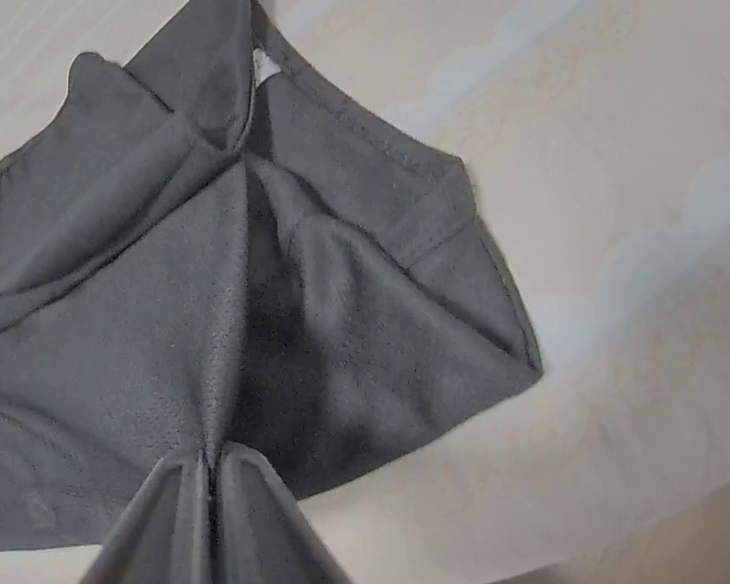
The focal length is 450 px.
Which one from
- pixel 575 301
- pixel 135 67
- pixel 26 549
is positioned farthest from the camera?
pixel 135 67

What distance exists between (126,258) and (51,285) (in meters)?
0.052

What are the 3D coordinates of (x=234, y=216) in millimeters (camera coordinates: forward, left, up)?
(126, 38, 22)

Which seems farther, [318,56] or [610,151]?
[318,56]

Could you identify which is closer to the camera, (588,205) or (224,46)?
(588,205)

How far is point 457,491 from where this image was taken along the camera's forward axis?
10.7 centimetres

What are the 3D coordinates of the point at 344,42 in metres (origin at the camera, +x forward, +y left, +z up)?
(0.157, 0.003, 0.093)

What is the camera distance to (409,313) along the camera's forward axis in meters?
0.114

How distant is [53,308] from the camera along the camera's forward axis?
0.527 feet

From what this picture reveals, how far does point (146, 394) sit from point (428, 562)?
0.297 ft

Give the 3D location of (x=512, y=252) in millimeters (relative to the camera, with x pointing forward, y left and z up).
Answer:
(114, -37, 9)

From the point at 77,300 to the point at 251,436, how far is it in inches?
3.88

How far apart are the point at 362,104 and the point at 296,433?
0.346 ft

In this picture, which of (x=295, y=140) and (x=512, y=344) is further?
(x=295, y=140)

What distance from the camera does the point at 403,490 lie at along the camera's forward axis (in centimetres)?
10.9

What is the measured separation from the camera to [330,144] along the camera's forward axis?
144mm

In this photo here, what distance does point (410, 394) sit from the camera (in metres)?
0.111

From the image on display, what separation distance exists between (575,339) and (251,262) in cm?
8.4

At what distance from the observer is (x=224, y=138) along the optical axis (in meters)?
0.147

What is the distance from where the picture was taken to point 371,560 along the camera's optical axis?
113 millimetres

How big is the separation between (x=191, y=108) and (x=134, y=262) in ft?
0.237

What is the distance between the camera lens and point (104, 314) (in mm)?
142

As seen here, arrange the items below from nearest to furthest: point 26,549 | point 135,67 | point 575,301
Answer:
point 575,301
point 26,549
point 135,67
